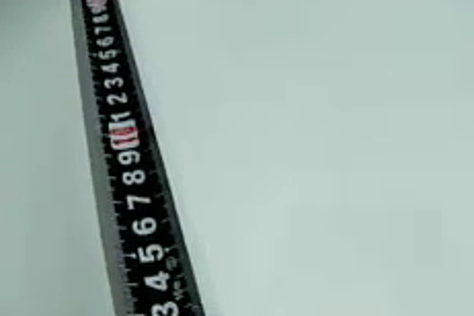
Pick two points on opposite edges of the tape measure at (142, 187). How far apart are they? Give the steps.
Actual size ≈ 2.7 cm
Edges: (99, 199), (168, 180)
Apparent size = sqrt((168 - 99)^2 + (199 - 180)^2) = 72 px
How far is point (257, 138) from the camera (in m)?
0.18
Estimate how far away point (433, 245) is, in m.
0.15
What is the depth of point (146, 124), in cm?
17.7
